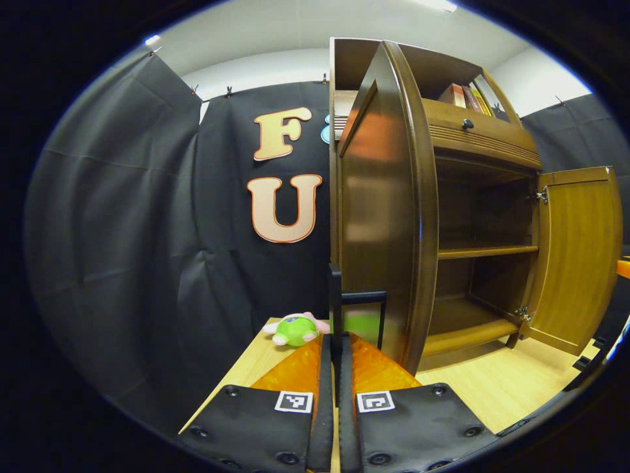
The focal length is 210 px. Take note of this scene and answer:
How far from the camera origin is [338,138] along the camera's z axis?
13.29 inches

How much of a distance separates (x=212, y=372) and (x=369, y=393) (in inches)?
39.36

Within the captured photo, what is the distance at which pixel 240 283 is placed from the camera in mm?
938

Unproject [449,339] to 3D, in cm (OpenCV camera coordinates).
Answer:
(34.0, 30.4, 39.6)

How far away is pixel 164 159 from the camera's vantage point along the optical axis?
2.008 ft

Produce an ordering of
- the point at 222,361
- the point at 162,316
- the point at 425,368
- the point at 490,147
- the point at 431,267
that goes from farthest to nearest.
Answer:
the point at 222,361
the point at 162,316
the point at 425,368
the point at 490,147
the point at 431,267

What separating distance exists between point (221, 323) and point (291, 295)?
0.370 metres

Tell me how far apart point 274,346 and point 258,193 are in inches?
27.18

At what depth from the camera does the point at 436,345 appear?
38.6 cm

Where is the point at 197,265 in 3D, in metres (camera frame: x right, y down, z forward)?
(-0.498, 0.132, 0.779)

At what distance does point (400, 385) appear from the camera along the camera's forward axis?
0.215 ft

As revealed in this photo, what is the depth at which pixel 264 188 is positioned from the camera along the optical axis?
0.873m

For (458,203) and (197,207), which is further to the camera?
(197,207)

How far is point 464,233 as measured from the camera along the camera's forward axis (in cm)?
64.8

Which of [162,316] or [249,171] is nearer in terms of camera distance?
[162,316]

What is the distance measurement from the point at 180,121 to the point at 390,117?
992mm

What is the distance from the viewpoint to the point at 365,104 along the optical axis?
18.0 centimetres

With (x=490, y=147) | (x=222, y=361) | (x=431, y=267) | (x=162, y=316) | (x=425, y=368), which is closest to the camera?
(x=431, y=267)

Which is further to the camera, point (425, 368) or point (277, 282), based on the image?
point (277, 282)

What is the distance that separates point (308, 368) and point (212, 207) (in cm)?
92.6

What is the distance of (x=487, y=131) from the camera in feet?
0.979

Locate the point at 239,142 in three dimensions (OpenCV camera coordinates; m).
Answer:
(-0.373, -0.514, 0.879)

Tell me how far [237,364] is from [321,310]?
0.529 m
